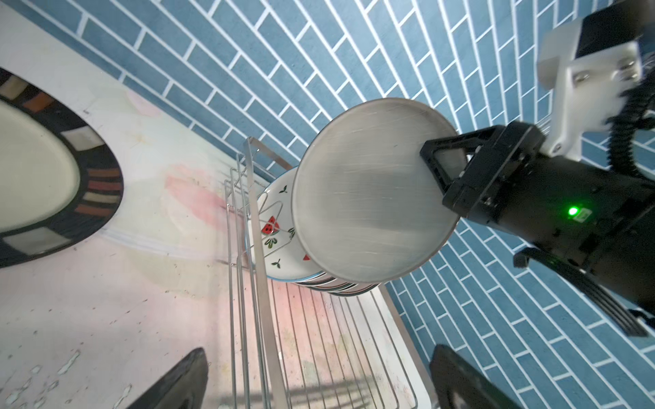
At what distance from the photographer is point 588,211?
11.4 cm

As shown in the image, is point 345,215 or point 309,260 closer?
point 345,215

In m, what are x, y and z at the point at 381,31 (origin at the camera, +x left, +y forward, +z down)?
(-0.126, 0.458, -0.359)

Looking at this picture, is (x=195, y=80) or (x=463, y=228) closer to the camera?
(x=195, y=80)

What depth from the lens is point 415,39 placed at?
1.586 ft

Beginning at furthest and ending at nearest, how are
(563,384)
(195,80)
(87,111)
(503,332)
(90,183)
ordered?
1. (503,332)
2. (563,384)
3. (195,80)
4. (87,111)
5. (90,183)

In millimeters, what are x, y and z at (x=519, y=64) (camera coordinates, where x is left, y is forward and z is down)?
(-505, 578, -375)

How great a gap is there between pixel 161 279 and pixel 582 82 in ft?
1.230

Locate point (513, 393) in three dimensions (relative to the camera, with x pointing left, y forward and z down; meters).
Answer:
(-0.497, 0.579, 0.402)

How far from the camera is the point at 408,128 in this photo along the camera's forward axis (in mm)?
238

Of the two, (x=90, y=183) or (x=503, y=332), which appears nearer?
(x=90, y=183)

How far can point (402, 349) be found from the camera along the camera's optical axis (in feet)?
2.041

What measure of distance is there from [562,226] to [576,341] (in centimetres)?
69.1

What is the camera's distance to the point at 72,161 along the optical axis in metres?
0.246

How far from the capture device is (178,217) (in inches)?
12.76

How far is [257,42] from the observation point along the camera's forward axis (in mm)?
422

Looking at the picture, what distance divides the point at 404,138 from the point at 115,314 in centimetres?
32.2

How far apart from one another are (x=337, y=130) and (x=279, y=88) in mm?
289

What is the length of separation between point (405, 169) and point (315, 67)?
0.354 meters

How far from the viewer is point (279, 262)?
34.5 centimetres

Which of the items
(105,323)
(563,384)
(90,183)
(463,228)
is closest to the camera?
(105,323)

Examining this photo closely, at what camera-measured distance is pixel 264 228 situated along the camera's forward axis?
39.2 centimetres

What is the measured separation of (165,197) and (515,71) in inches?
32.91
